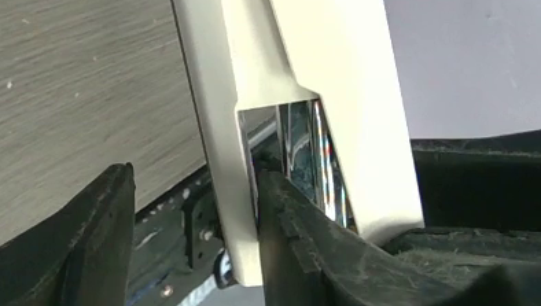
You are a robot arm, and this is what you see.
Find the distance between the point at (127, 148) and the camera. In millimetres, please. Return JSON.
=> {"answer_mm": 388}
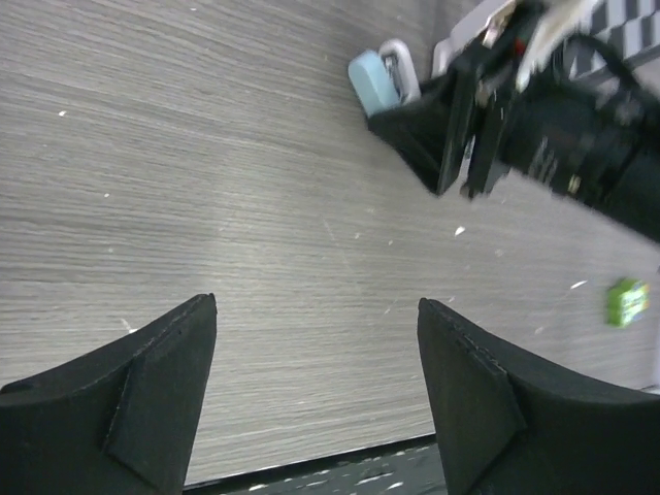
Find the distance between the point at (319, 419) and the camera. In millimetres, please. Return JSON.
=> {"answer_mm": 338}
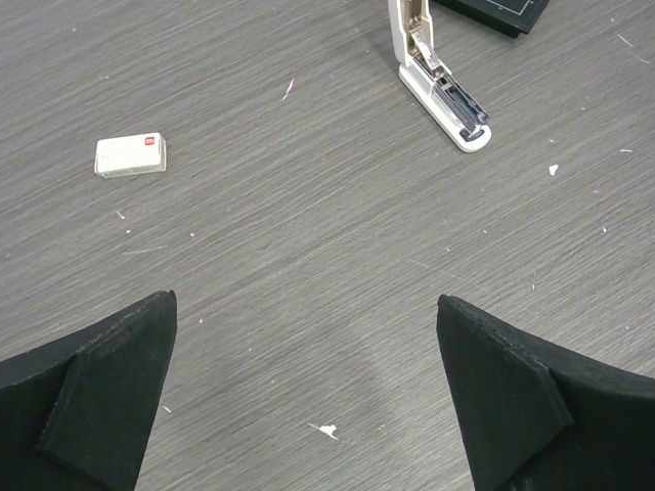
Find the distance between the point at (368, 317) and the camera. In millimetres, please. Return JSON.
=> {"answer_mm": 343}
